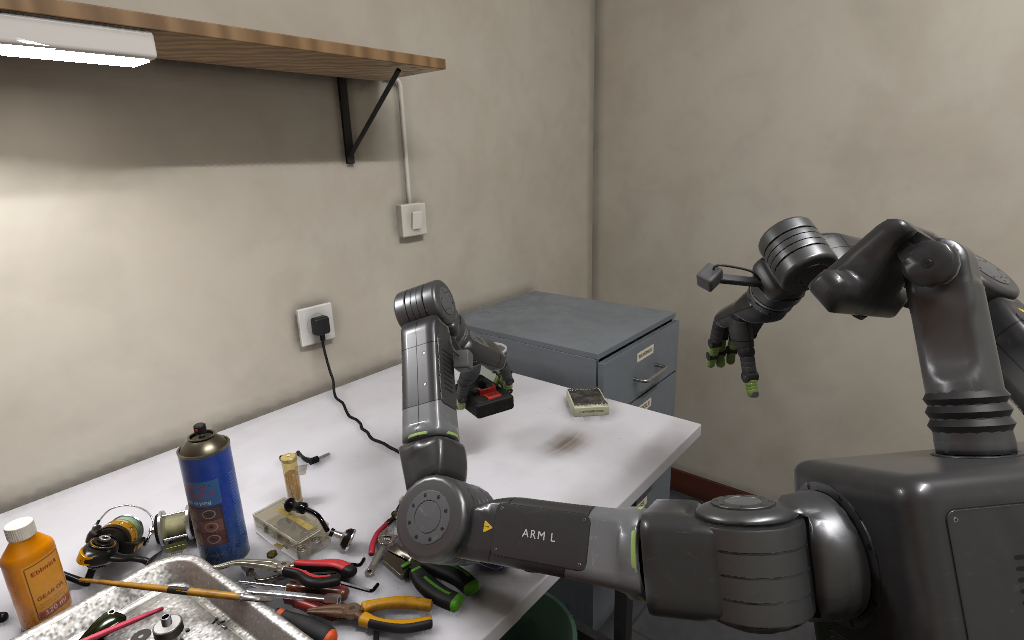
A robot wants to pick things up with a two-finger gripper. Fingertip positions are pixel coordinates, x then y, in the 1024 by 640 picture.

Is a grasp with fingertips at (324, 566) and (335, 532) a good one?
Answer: No

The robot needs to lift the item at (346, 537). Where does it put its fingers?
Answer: [[335, 561], [363, 532]]

